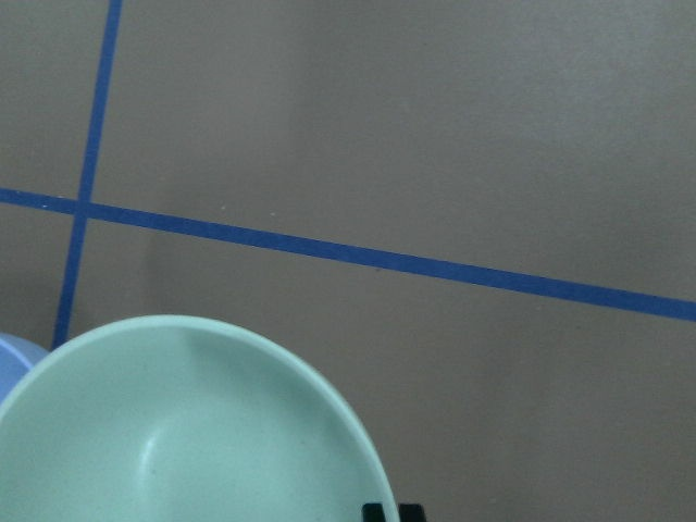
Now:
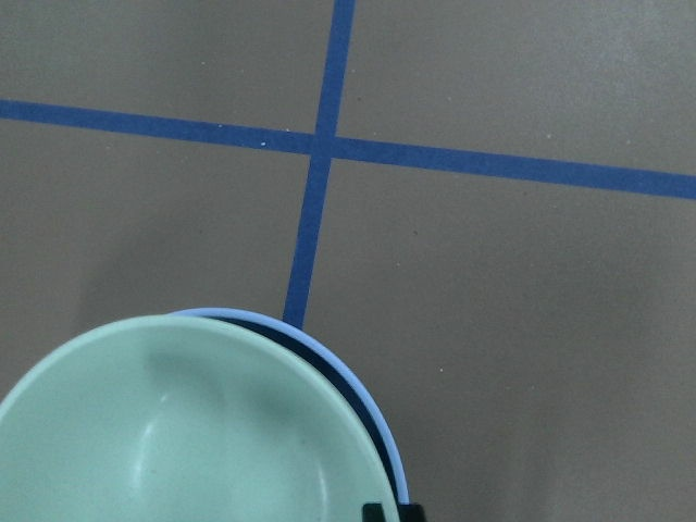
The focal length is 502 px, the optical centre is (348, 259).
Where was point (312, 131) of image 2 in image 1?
[75, 197]
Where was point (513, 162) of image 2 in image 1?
[202, 226]
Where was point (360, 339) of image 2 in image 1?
hidden
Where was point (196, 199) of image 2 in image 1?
[2, 246]
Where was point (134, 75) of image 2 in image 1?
out of view
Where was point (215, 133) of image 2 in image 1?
[15, 199]
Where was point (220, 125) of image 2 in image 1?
[18, 193]
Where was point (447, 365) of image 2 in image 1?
hidden
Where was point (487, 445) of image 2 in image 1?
hidden
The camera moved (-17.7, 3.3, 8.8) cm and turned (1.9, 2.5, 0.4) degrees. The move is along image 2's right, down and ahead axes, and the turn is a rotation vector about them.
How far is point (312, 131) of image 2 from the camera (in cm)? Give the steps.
Same point in image 1: (75, 197)
Lens distortion: small
Corrected for the turn = (75, 197) rotated by (-1.9, -2.5, -0.4) degrees = (47, 215)
Shift in x = 47 − 312 = -265 px
Pixels from centre = 47 − 348 = -301 px
Depth = (focal length × move right − pixels from centre × move ahead) ÷ shift = (502 × (-17.7) − (-301) × 8.8) ÷ (-265) = (-8885.4 − (-2648.8)) ÷ (-265) = -6236.6 ÷ (-265) = 23.5 cm
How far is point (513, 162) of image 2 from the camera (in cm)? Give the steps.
Same point in image 1: (202, 226)
Lens distortion: small
Corrected for the turn = (202, 226) rotated by (-1.9, -2.5, -0.4) degrees = (178, 243)
Shift in x = 178 − 513 = -335 px
Pixels from centre = 178 − 348 = -170 px
Depth = (focal length × move right − pixels from centre × move ahead) ÷ shift = (502 × (-17.7) − (-170) × 8.8) ÷ (-335) = (-8885.4 − (-1496)) ÷ (-335) = -7389.4 ÷ (-335) = 22.1 cm
